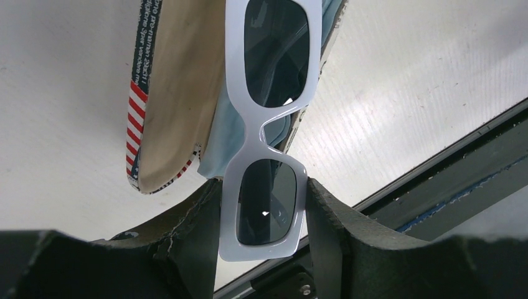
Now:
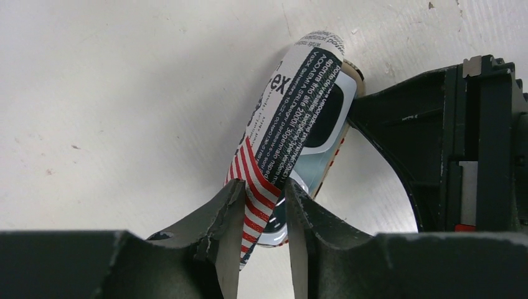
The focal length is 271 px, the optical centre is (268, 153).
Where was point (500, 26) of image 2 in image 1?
out of view
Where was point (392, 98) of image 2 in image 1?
moved
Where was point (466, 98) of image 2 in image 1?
moved
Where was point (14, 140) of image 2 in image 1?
out of view
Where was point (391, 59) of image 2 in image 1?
out of view
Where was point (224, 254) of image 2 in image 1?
on the gripper
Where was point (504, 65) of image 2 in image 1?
moved
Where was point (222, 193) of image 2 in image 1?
on the gripper
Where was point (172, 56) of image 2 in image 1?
out of view
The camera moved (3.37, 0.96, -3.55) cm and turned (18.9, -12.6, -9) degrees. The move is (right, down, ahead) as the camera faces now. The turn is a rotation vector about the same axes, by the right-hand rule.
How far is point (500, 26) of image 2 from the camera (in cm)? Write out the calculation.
Match in image 1: out of view, so can't triangulate
Estimated depth: about 20.1 cm
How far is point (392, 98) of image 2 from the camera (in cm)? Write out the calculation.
Match in image 1: it moved, so can't triangulate
Estimated depth: about 16.7 cm
